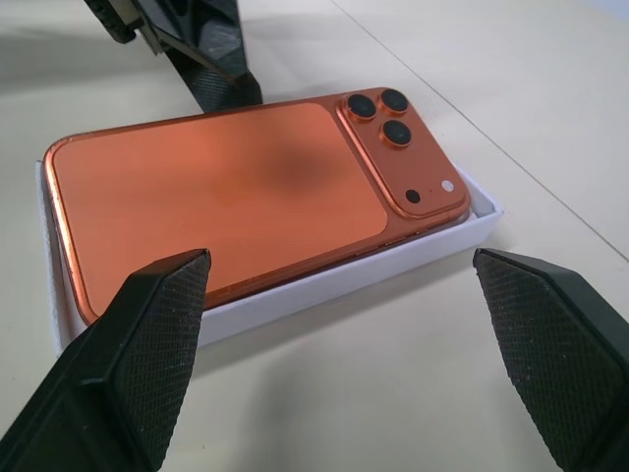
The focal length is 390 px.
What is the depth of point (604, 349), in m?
0.06
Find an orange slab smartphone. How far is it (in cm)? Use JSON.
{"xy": [293, 189], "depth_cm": 15.7}
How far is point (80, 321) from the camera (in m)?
0.14
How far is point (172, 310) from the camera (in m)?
0.08
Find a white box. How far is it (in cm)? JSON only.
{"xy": [257, 310], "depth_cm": 14.0}
